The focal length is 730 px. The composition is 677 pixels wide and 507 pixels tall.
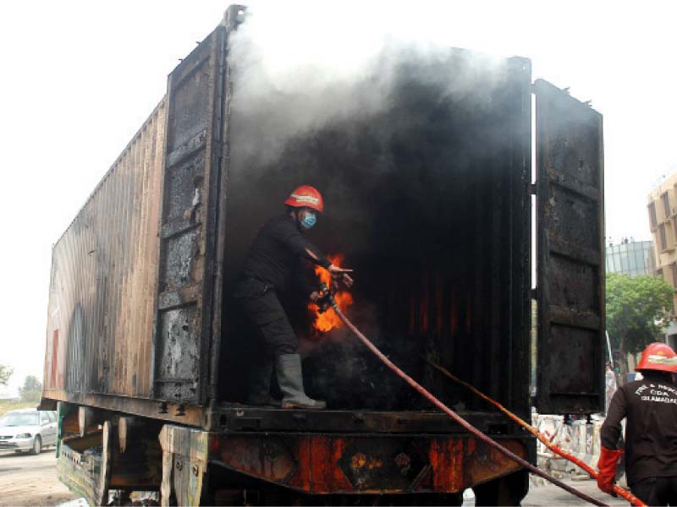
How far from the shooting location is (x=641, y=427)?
4965mm

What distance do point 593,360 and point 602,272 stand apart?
698mm

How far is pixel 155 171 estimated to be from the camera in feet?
20.1

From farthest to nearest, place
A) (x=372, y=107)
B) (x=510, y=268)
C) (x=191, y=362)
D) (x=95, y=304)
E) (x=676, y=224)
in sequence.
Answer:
(x=676, y=224) > (x=95, y=304) > (x=372, y=107) > (x=510, y=268) > (x=191, y=362)

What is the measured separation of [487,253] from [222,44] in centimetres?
264

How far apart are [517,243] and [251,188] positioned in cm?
316

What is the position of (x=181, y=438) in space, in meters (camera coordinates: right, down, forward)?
(-1.00, 1.18, 4.67)

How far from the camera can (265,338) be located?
540 cm

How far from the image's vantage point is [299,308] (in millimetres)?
7332

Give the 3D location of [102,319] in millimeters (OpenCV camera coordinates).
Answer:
(-2526, 712, 7836)

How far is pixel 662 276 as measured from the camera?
41.0m

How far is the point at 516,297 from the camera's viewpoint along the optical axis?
5414mm

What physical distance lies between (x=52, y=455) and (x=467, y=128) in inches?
693

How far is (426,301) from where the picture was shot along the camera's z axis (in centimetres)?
688

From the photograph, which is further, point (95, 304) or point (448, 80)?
point (95, 304)

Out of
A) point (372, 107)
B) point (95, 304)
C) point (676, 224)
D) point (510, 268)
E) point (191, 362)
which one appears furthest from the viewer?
point (676, 224)

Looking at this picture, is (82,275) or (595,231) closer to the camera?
(595,231)

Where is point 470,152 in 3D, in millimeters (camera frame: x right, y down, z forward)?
(1141, -871, 6297)

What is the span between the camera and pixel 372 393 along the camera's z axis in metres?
6.66

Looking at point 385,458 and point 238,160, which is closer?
point 385,458

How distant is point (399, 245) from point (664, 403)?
3085 millimetres

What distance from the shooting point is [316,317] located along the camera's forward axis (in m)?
7.20

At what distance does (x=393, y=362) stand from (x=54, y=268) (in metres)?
7.77
